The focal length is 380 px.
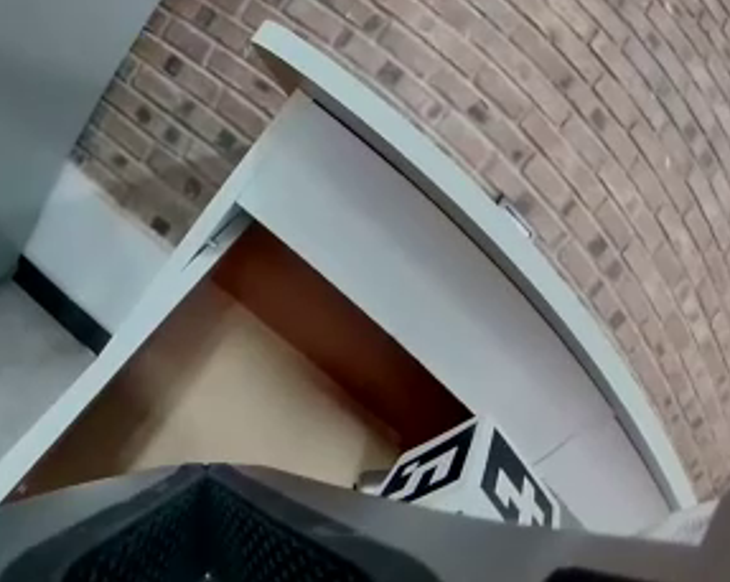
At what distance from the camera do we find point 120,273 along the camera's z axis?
29.30 inches

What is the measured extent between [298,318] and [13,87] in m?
0.523

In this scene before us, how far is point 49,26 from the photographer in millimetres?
337

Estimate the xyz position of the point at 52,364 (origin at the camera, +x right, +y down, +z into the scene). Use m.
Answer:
(-0.673, 0.178, 0.648)

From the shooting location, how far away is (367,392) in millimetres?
403

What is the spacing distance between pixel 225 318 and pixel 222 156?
19.76 inches

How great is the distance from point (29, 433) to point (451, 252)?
0.251 m

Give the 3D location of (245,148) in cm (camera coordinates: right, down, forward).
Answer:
(-22.3, -28.8, 71.6)

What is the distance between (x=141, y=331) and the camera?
19.1 cm

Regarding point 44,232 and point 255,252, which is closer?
point 255,252

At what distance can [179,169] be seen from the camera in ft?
2.336

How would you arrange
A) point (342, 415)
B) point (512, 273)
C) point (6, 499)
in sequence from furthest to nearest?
point (342, 415), point (512, 273), point (6, 499)

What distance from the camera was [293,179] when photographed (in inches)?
8.89

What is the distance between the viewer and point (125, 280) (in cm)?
75.1

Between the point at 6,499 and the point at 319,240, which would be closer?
the point at 6,499

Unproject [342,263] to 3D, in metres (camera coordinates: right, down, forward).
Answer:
(-0.014, -0.017, 0.245)

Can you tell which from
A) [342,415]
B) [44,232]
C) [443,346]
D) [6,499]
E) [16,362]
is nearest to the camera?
[6,499]

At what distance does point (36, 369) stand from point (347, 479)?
71.7 cm

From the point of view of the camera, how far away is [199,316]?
1.064ft

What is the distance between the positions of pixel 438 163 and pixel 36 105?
2.073 ft

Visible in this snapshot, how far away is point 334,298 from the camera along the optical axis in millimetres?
346

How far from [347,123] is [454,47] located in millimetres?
649

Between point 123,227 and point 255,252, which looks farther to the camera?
point 123,227
